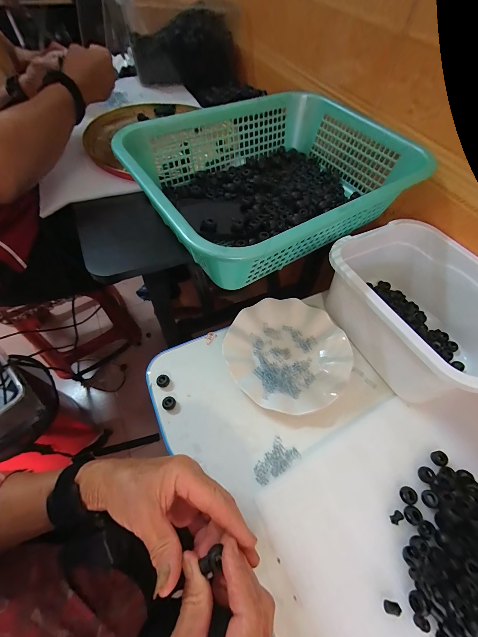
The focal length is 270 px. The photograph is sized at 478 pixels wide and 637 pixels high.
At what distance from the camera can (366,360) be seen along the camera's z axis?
42.2cm

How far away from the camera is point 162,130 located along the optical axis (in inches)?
15.68

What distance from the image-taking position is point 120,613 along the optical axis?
32.6 cm

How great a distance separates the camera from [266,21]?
0.599 metres

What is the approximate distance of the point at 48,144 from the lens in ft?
1.257

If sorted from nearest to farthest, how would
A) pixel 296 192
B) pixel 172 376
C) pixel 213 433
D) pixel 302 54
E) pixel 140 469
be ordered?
pixel 140 469
pixel 213 433
pixel 172 376
pixel 296 192
pixel 302 54

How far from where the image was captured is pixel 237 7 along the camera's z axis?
661mm

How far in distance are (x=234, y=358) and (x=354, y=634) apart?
0.306 meters

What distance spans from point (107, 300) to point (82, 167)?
538mm

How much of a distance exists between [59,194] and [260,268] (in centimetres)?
37.0

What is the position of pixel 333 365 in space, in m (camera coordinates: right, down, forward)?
(0.142, 0.070, 0.399)

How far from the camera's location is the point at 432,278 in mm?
434

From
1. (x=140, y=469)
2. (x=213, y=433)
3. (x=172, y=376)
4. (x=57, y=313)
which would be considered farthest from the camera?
(x=57, y=313)

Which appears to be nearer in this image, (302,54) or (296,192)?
(296,192)

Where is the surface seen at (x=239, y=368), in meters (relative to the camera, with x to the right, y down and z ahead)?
(0.001, 0.073, 0.386)

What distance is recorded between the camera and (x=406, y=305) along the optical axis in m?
0.471

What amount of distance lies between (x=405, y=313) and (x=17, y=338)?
3.067ft

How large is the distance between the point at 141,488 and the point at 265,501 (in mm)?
146

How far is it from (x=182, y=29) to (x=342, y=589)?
106.8 centimetres

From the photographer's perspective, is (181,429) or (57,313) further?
(57,313)

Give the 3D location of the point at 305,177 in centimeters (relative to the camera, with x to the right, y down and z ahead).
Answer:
(12.3, -26.2, 49.4)

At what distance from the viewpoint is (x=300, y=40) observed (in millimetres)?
643

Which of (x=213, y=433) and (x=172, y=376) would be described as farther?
(x=172, y=376)
